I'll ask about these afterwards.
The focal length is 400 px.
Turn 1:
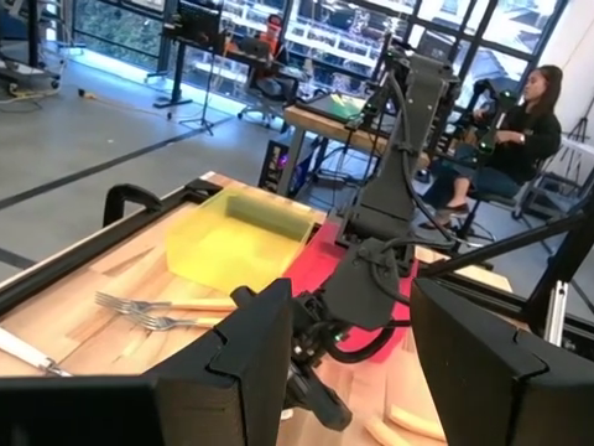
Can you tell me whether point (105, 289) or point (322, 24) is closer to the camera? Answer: Pretty sure it's point (105, 289).
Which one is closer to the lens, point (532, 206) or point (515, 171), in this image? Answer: I'd say point (515, 171).
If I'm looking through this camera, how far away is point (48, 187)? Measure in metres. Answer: Roughly 2.33 m.
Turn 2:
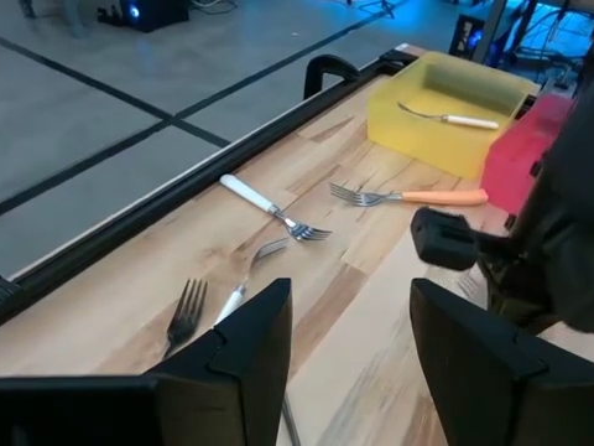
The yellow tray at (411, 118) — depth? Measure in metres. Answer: 0.53 m.
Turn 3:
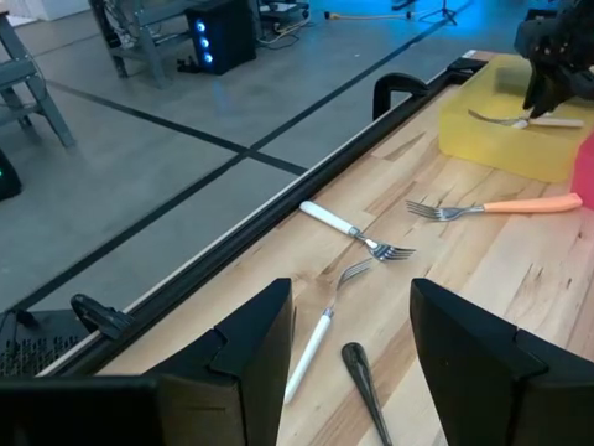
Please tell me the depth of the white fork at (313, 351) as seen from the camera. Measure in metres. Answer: Approximately 0.36 m.
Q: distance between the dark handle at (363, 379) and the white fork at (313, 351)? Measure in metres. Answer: I get 0.05 m.
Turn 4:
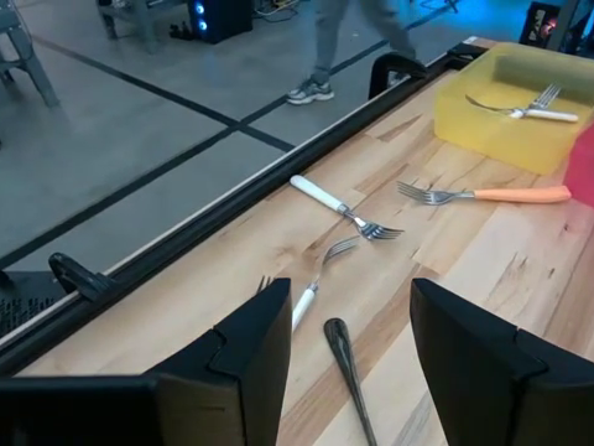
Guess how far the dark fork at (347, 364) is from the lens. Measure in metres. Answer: Roughly 0.32 m from the viewpoint.
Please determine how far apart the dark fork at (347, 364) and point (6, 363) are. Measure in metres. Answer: 0.28 m or so.
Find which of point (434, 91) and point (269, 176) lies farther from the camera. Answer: Farther: point (434, 91)
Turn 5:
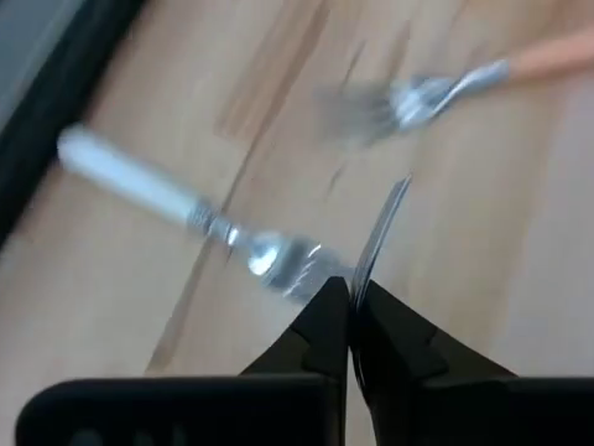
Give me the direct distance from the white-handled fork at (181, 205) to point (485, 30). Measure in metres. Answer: Best guess: 0.17 m.
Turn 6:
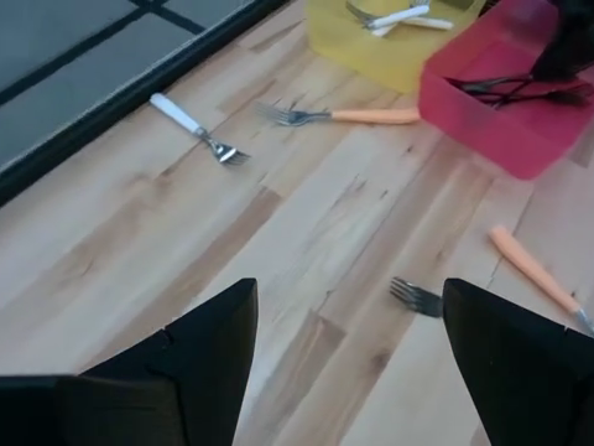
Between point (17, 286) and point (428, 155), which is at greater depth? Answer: Point (428, 155), by depth.
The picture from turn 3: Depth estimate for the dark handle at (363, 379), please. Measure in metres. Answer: The dark handle at (363, 379) sits about 0.33 m away.
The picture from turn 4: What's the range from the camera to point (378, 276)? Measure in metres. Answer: Roughly 0.39 m from the viewpoint.
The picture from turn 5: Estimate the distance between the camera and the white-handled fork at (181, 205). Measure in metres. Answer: Roughly 0.19 m.
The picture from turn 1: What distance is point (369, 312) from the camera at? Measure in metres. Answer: 0.33 m or so.
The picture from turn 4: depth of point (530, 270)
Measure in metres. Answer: The depth is 0.39 m.
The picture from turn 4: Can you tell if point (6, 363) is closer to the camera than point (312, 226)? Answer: yep
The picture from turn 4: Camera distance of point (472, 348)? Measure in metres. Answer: Close to 0.07 m.
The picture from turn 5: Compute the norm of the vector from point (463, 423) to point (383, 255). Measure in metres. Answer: I get 0.13 m.
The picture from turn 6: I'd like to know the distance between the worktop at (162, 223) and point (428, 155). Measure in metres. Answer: They're about 0.31 m apart.
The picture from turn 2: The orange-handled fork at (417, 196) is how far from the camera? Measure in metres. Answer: I'd estimate 0.49 m.
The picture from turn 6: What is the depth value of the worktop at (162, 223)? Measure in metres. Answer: That's 0.42 m.
